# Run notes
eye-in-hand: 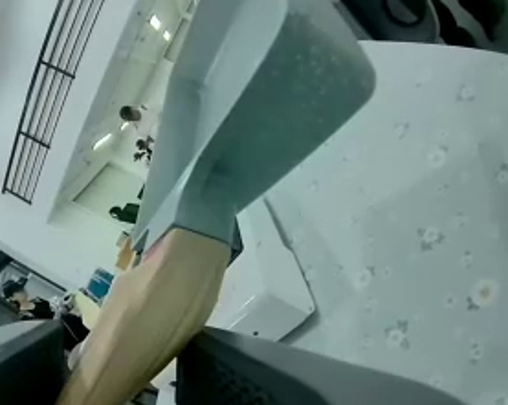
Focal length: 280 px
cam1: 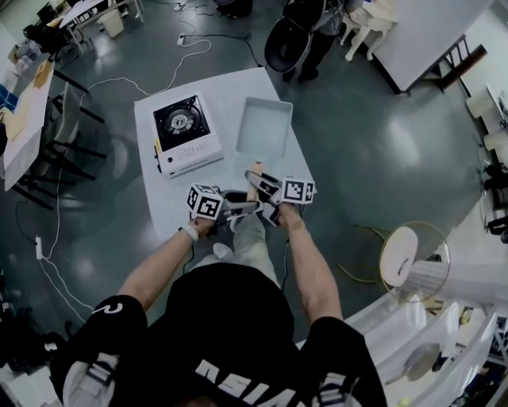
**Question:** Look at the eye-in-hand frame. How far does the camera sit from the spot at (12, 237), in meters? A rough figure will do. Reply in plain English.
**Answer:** The spot at (12, 237) appears at a camera distance of 3.9 m.

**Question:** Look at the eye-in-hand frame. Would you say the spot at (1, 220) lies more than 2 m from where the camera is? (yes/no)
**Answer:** Yes

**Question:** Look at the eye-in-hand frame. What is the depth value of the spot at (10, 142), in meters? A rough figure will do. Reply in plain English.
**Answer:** The camera depth at the spot at (10, 142) is 4.0 m.

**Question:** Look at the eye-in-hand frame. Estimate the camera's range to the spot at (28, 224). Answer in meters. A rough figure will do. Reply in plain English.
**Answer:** The depth of the spot at (28, 224) is 4.4 m.

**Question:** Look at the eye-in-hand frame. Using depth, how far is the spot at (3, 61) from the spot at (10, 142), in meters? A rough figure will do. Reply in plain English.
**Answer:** The distance from the spot at (3, 61) to the spot at (10, 142) is 1.7 m.

